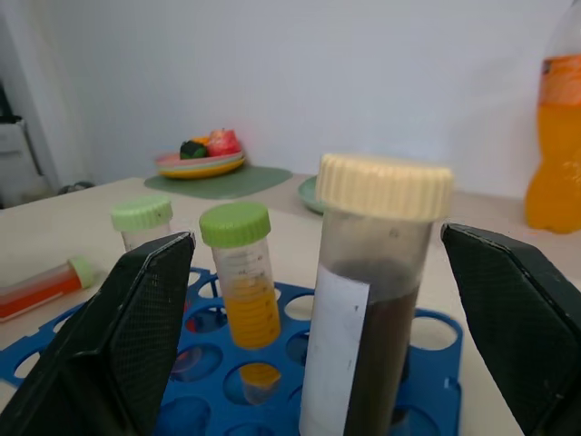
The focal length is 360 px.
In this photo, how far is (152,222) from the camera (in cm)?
19.8

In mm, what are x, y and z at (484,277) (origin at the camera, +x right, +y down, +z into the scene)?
(45, 13, 80)

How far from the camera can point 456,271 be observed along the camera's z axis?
94 mm

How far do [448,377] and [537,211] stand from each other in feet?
1.033

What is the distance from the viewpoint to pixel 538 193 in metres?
0.385

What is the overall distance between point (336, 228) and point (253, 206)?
9.4 centimetres

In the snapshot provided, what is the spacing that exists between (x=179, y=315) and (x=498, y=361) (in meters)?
0.071

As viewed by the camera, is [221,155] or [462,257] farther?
[221,155]

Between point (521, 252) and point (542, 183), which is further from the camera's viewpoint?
point (542, 183)

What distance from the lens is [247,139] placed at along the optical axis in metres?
0.789

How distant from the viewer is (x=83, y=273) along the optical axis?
1.168 feet

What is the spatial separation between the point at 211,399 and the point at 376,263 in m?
0.115

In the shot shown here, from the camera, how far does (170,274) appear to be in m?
0.081

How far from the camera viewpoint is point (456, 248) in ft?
0.307

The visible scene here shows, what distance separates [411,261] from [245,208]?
0.106 metres

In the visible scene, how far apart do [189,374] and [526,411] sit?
158mm

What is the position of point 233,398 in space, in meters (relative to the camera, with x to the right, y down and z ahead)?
(-0.025, 0.083, 0.164)

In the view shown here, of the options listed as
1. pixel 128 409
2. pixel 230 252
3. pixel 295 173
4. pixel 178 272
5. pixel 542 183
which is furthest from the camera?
pixel 295 173

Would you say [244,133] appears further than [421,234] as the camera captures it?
Yes

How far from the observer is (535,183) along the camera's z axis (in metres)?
0.389

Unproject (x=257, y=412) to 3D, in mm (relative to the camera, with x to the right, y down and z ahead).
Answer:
(-13, 83, 151)

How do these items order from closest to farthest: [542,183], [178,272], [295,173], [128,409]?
[128,409], [178,272], [542,183], [295,173]

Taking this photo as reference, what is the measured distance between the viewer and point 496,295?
0.076 m
